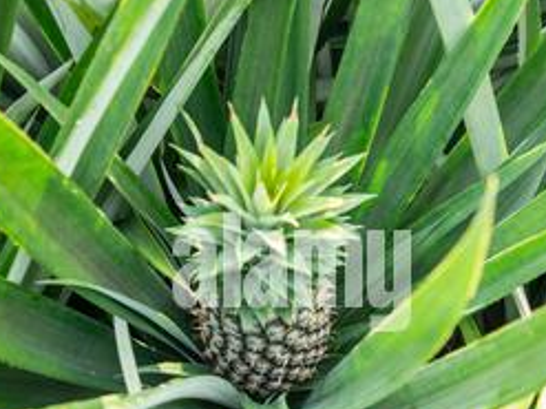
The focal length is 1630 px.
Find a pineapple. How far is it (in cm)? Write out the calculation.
Location: (266, 253)
Edge pixels: (259, 399), (266, 109)
Size in the image = sqrt((266 - 259)^2 + (399 - 109)^2) = 290 px
Physical size ≈ 21.9 cm
Distance from the camera = focal length * physical size / size in the image = 1630 * 21.9 / 290 = 123.1 cm
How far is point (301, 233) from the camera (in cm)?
120.9
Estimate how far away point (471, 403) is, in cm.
119.5
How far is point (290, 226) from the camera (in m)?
1.226
